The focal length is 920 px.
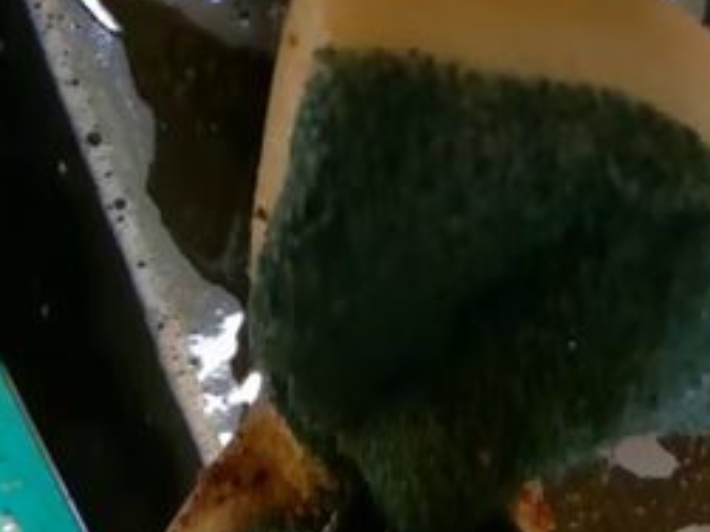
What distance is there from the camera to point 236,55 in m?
0.14

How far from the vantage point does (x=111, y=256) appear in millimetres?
156

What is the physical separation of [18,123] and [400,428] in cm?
8.5

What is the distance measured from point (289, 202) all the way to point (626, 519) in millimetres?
137

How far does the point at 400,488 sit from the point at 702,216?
3.7cm

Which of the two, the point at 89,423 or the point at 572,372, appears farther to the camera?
the point at 89,423

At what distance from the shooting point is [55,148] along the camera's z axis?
145mm

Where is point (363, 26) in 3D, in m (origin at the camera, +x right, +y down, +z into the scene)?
(0.001, -0.021, 0.080)

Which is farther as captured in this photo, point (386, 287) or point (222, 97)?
point (222, 97)

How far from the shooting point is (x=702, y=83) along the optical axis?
0.09 m

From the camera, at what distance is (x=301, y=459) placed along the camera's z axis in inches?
3.74

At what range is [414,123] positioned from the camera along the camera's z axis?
0.08m

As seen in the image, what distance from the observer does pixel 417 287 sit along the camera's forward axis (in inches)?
3.26

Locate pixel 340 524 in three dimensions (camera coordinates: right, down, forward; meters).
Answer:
(-0.001, 0.023, 0.083)

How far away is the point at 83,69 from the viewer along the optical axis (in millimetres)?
143

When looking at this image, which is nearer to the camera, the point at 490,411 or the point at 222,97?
the point at 490,411

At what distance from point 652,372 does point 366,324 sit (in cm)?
3.0

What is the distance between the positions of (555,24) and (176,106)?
0.256ft

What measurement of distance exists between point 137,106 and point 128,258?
0.089 ft

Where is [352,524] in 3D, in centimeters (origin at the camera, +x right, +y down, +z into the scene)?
(0.0, 2.3, 8.3)

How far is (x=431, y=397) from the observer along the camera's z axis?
0.279 ft
